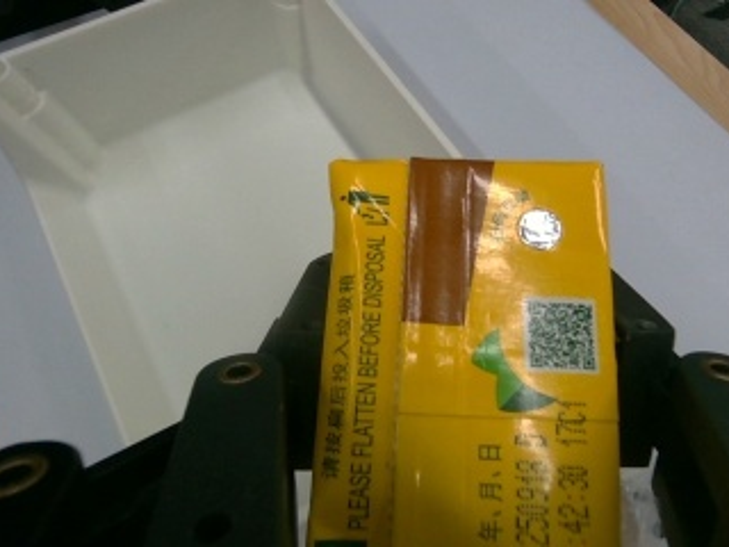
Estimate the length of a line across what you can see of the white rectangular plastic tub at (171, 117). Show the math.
Real span ≈ 21.8 cm
Edges: (56, 252), (409, 96)
Apparent span = sqrt((409 - 56)^2 + (252 - 96)^2) = 386 px
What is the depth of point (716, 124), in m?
0.36
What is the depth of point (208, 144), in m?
0.34
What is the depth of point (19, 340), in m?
0.28
